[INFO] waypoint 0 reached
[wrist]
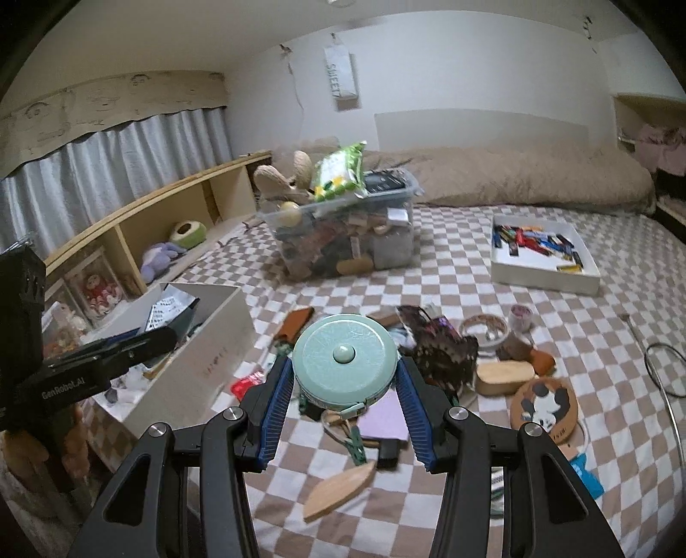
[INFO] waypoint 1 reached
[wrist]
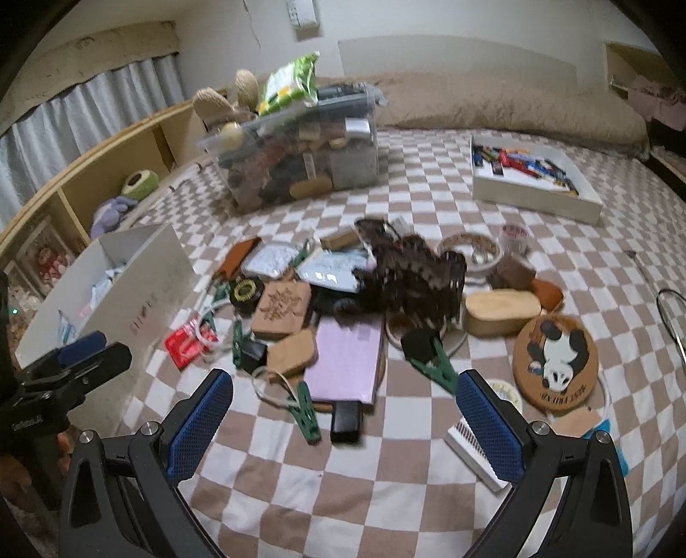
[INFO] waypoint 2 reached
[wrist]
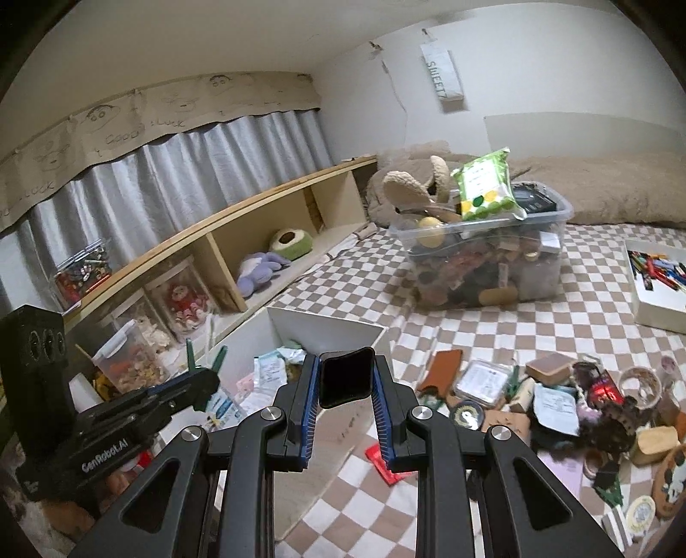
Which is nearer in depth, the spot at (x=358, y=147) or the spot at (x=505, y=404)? The spot at (x=505, y=404)
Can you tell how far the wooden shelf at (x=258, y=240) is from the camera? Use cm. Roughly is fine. About 99 cm
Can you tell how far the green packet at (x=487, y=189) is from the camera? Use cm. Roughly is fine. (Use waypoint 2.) About 35 cm
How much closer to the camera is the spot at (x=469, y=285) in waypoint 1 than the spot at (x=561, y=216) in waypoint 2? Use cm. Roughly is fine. 4 cm
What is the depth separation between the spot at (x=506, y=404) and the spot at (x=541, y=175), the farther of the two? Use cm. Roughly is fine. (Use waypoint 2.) About 41 cm
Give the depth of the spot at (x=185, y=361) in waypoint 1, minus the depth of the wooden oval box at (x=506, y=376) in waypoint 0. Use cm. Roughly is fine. -4 cm
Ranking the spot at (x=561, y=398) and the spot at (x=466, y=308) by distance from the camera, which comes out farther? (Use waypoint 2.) The spot at (x=466, y=308)
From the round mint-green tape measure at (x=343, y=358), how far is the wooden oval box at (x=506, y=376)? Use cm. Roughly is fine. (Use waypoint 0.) About 26 cm
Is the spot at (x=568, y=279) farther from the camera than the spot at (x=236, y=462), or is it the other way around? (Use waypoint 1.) The spot at (x=568, y=279)
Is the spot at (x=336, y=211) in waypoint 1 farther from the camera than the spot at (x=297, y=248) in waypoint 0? Nope
